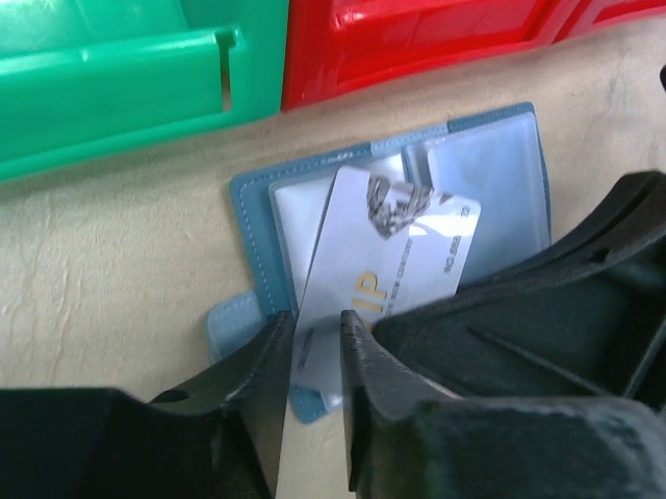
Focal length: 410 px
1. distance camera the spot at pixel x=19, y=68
79 millimetres
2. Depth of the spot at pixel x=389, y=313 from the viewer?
156 millimetres
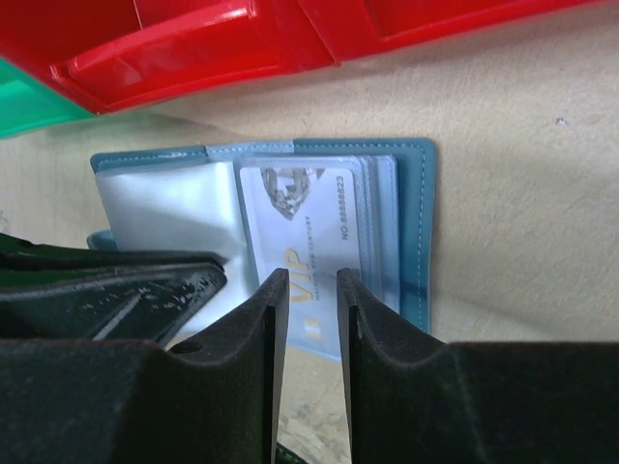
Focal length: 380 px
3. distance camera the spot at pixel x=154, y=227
191 millimetres
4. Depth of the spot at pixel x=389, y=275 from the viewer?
151 millimetres
